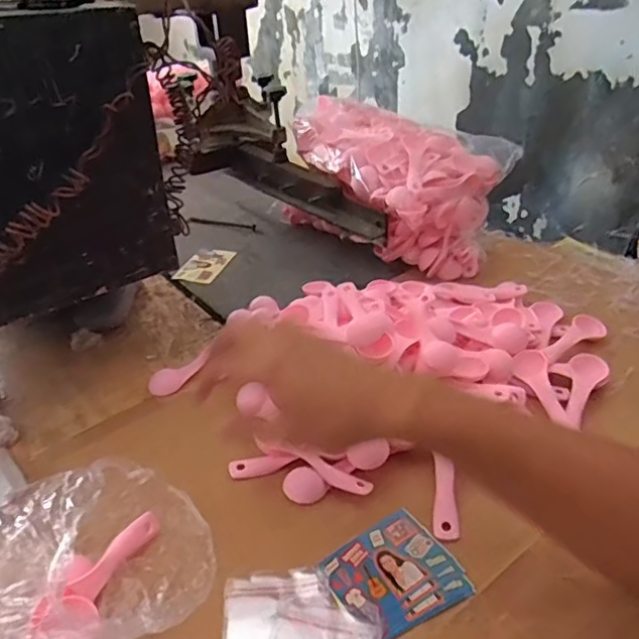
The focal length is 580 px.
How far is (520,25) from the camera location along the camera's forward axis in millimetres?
1192

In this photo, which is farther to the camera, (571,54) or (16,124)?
(571,54)

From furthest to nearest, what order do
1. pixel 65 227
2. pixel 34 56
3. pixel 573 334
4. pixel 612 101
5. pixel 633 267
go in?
pixel 612 101 > pixel 633 267 > pixel 573 334 > pixel 65 227 > pixel 34 56

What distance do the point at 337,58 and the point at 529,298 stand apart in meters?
1.227

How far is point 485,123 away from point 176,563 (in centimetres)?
123.4

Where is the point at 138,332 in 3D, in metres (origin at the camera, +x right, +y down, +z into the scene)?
(-0.222, 0.015, 0.706)

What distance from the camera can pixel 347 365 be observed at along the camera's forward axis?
1.280 feet

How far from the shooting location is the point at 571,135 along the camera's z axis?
1187mm

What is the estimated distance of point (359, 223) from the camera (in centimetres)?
77.8

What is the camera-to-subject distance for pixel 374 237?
75.7 cm

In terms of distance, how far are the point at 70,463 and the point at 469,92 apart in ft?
3.980

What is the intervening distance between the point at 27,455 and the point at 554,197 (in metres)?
1.152

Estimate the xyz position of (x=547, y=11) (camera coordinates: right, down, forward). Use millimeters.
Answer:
(449, -606, 1135)

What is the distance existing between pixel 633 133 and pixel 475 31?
42.7cm

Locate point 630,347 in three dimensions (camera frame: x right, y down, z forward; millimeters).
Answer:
(341, 30, 633)

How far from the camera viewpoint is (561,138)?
1.208m

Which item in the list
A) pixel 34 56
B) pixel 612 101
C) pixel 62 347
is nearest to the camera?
pixel 34 56

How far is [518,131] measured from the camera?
130.1 centimetres

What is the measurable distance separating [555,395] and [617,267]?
12.47 inches

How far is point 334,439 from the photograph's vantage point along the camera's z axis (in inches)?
15.22

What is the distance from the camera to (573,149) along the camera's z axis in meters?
1.194

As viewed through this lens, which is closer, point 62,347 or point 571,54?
point 62,347

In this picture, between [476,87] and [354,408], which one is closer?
[354,408]
